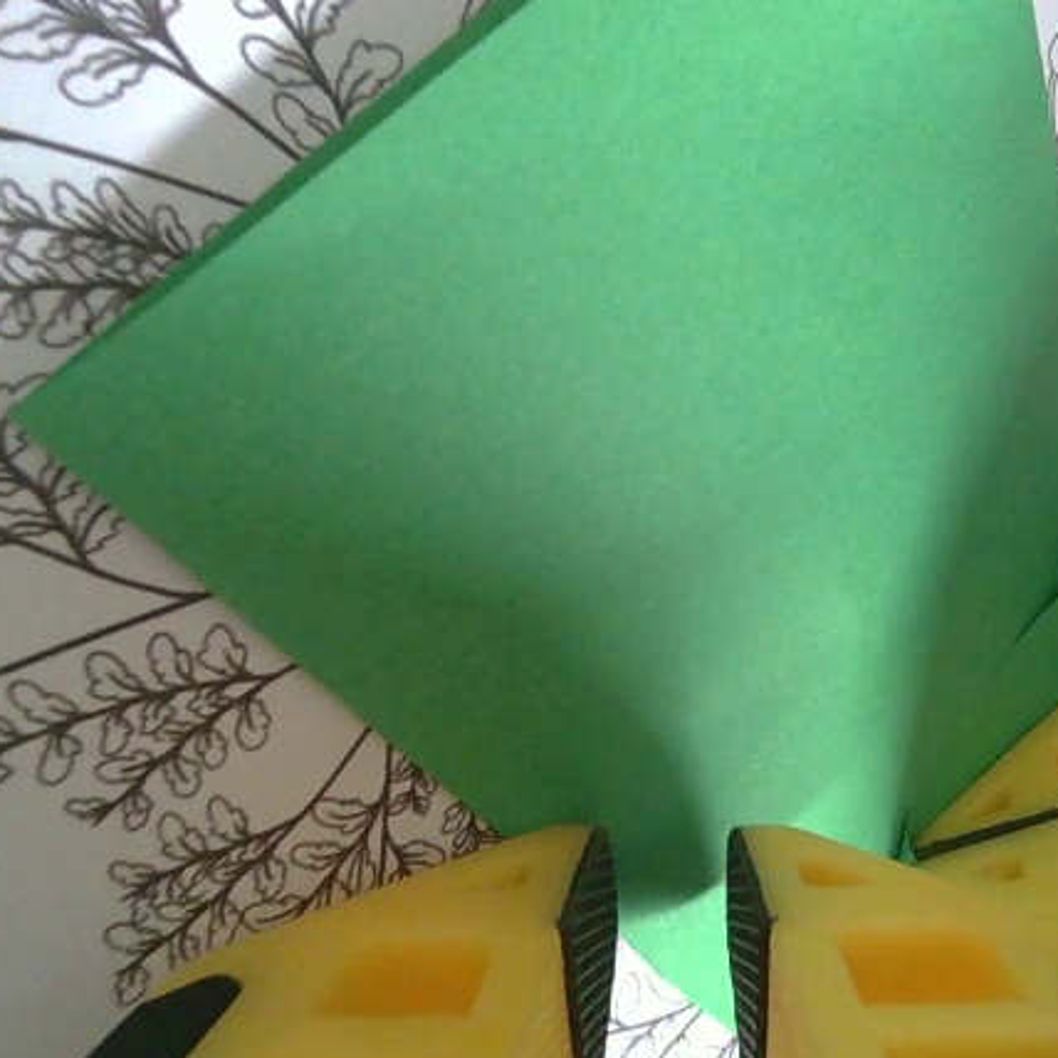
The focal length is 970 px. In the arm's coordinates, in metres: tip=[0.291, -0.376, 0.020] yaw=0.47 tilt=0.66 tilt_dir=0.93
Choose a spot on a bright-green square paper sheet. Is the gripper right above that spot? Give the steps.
Bright-green square paper sheet: pixel (653, 416)
Spot straight below the gripper: (649, 855)
Error right in the image: about -0.001 m
Error up in the image: about 0.044 m
Image right, in the arm's axes = (cos(yaw), sin(yaw)) = (cos(0.47), sin(0.47)) = (0.892, 0.453)
Image up, in the arm's axes = (-sin(yaw), cos(yaw)) = (-0.453, 0.892)
Move = error right * image right + error up * image up = -0.001 * (0.892, 0.453) + 0.044 * (-0.453, 0.892) = (-0.021, 0.039) m
Goal = tip + move = (0.291, -0.376) + (-0.021, 0.039) = (0.270, -0.337) m
Length of the move = sqrt((-0.021)^2 + 0.039^2) = 0.044 m
Lined up (within 0.02 m)? 0.044 >= 0.02, so no
